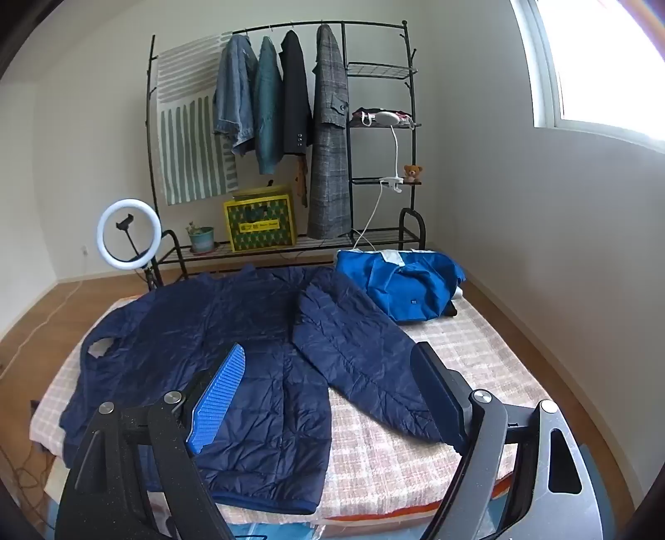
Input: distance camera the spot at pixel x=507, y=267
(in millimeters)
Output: approx. 956 millimeters
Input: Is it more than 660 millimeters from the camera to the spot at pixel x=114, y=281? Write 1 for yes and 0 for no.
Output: 1
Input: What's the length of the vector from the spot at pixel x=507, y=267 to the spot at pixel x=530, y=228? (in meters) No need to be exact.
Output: approx. 0.23 meters
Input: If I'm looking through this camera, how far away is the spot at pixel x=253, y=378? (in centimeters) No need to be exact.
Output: approx. 39 centimeters
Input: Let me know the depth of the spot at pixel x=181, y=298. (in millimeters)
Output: approx. 631 millimeters
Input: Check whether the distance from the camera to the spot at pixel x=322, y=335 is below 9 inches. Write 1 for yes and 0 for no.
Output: 0
